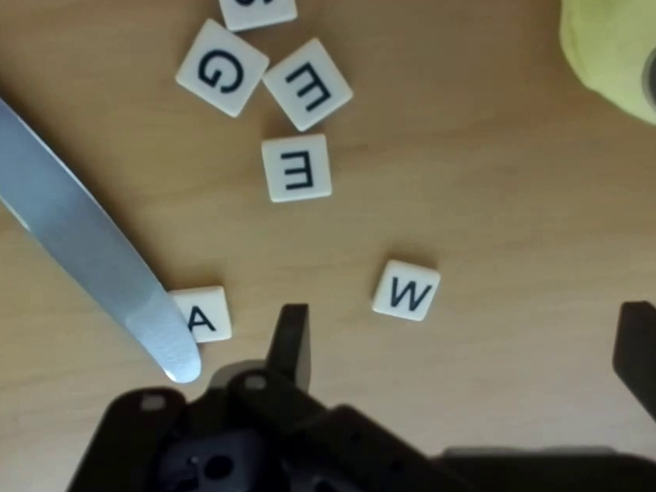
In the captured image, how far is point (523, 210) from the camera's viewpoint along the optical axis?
0.595 feet

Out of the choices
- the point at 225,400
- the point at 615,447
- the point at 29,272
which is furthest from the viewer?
the point at 615,447

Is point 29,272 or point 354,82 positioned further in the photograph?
point 29,272

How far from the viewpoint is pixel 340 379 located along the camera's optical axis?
208mm

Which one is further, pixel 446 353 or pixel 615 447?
pixel 615 447

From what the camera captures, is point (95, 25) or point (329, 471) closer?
point (329, 471)

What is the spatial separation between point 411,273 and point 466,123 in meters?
0.052

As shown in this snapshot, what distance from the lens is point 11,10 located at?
14.7cm

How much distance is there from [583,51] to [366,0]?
5.7cm

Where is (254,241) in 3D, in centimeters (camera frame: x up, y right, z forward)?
(0.1, -2.3, 18.1)

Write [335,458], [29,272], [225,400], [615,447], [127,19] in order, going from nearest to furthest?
[335,458] → [225,400] → [127,19] → [29,272] → [615,447]

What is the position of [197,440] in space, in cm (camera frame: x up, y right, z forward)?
(-3.7, -2.5, 11.0)

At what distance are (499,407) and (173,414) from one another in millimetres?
152

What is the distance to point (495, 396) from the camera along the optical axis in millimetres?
217

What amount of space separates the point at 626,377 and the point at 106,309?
154 mm

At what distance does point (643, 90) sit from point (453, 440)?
148 millimetres

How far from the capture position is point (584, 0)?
135 mm

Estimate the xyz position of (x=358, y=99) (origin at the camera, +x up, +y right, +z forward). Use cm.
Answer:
(4.1, 0.9, 16.2)

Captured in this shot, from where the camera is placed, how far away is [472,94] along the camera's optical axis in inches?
6.43

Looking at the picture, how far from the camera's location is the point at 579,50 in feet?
0.470

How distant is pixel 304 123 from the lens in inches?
6.38

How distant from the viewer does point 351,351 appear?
0.202 meters

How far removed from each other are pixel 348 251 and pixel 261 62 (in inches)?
2.50
